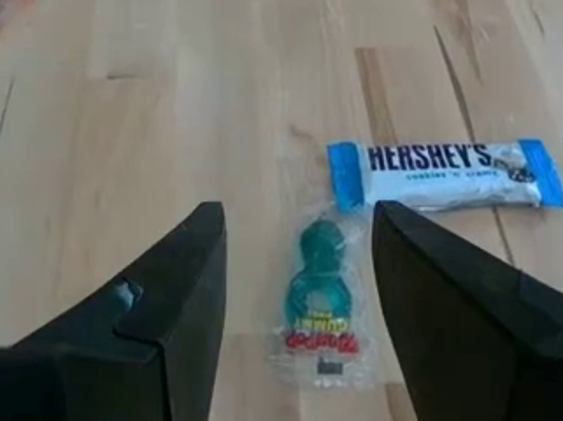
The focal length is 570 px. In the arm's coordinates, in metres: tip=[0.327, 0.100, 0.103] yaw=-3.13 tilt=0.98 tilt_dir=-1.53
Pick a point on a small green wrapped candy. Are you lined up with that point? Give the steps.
Small green wrapped candy: at (320, 297)
Spot straight below the gripper: (300, 373)
Offset right in the image ≈ 0.007 m
Offset up in the image ≈ 0.025 m
Image right, in the arm's axes = (cos(yaw), sin(yaw)) = (cos(-3.13), sin(-3.13)) = (-1.000, -0.012)
Image up, in the arm's axes = (-sin(yaw), cos(yaw)) = (0.012, -1.000)
Move = offset right × image right + offset up × image up = 0.007 × (-1.000, -0.012) + 0.025 × (0.012, -1.000) = (-0.007, -0.025) m
Goal = tip + move = (0.327, 0.100) + (-0.007, -0.025) = (0.320, 0.075) m
Distance to move = √((-0.007)² + (-0.025)²) = 0.026 m
Lined up (within 0.02 m)? 0.026 ≥ 0.02, so no
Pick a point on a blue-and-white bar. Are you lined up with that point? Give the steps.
Blue-and-white bar: at (448, 174)
Spot straight below the gripper: (300, 373)
Offset right in the image ≈ 0.062 m
Offset up in the image ≈ 0.073 m
Image right, in the arm's axes = (cos(yaw), sin(yaw)) = (cos(-3.13), sin(-3.13)) = (-1.000, -0.012)
Image up, in the arm's axes = (-sin(yaw), cos(yaw)) = (0.012, -1.000)
Move = offset right × image right + offset up × image up = 0.062 × (-1.000, -0.012) + 0.073 × (0.012, -1.000) = (-0.061, -0.074) m
Goal = tip + move = (0.327, 0.100) + (-0.061, -0.074) = (0.266, 0.026) m
Distance to move = √((-0.061)² + (-0.074)²) = 0.096 m
Lined up (within 0.02 m)? 0.096 ≥ 0.02, so no
